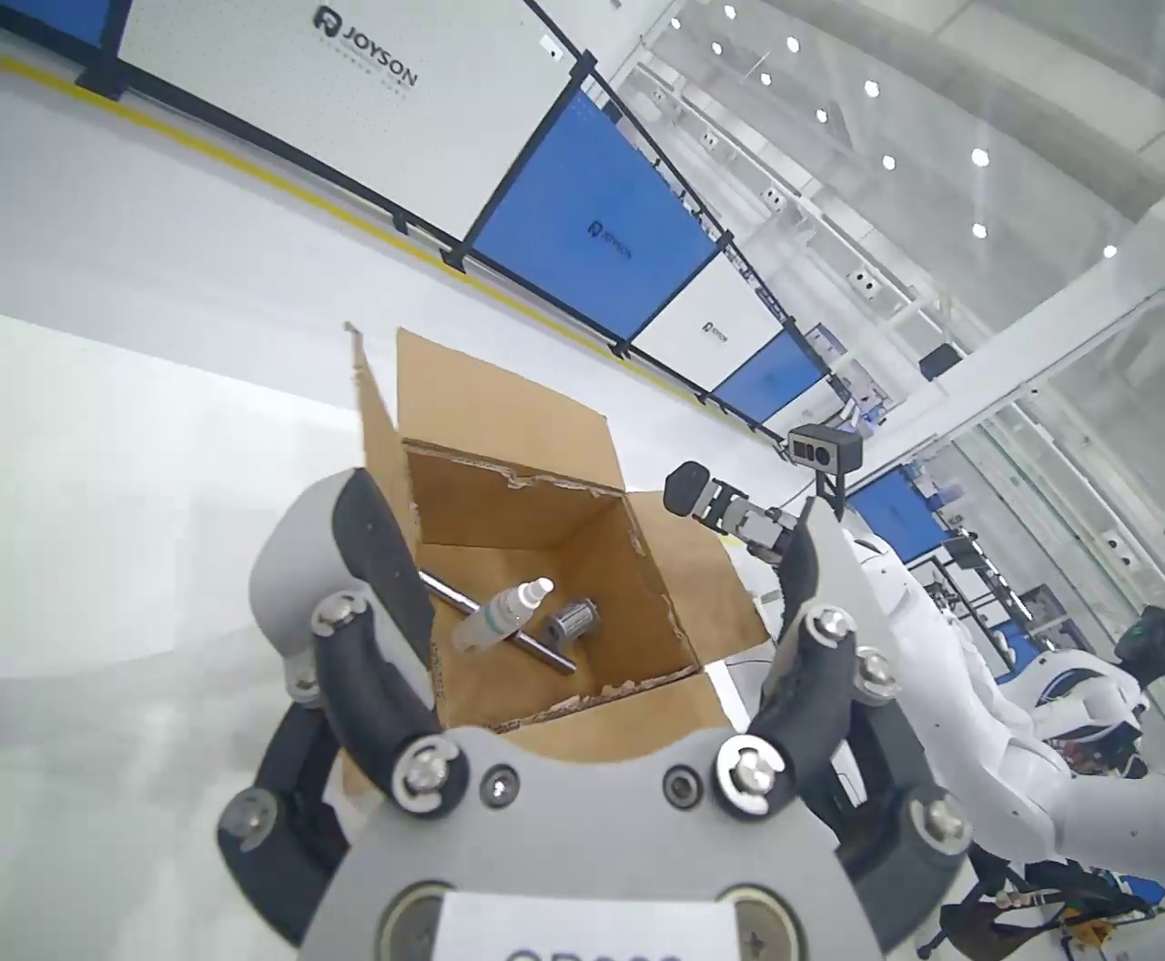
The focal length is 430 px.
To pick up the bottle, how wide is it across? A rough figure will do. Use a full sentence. The real width of the bottle is roughly 2 inches.
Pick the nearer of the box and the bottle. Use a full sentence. From the camera's viewpoint, the closer of the box and the bottle is the bottle.
